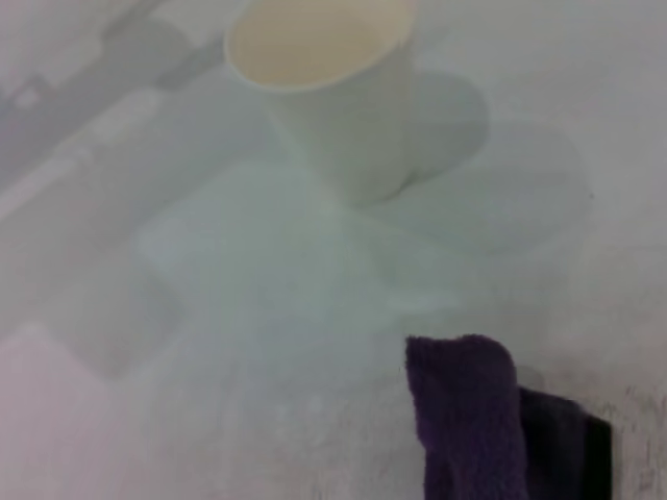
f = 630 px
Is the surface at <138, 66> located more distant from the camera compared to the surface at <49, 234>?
yep
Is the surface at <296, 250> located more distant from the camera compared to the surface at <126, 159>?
nope
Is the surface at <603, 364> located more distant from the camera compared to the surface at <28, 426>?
nope
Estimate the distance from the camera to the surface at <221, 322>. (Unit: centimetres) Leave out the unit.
28.8
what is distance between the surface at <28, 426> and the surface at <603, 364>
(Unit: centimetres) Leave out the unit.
24.4
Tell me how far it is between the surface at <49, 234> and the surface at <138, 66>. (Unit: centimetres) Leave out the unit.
12.9
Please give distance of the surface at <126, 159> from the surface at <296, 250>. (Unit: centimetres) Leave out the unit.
13.1
